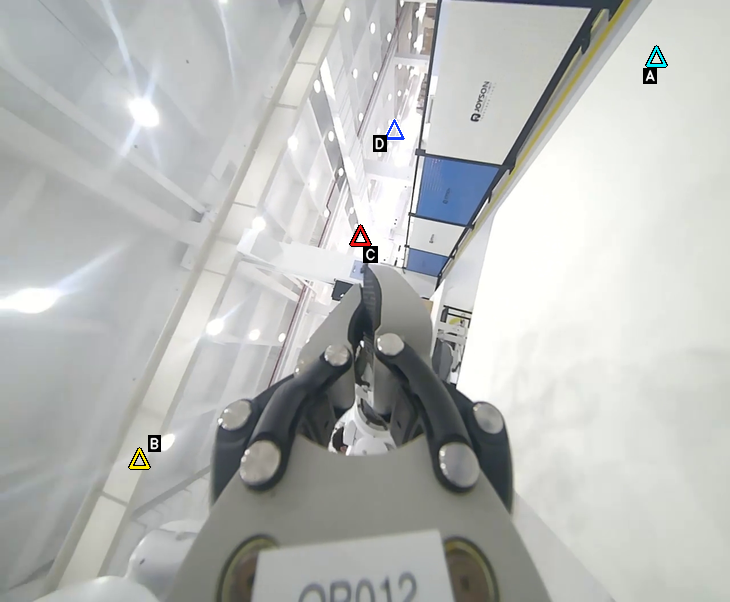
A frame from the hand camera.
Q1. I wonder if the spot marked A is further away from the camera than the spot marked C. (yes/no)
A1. no

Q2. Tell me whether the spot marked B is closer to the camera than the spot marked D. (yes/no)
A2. yes

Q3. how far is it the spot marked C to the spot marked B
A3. about 26.4 feet

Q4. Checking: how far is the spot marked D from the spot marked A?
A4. about 32.2 feet

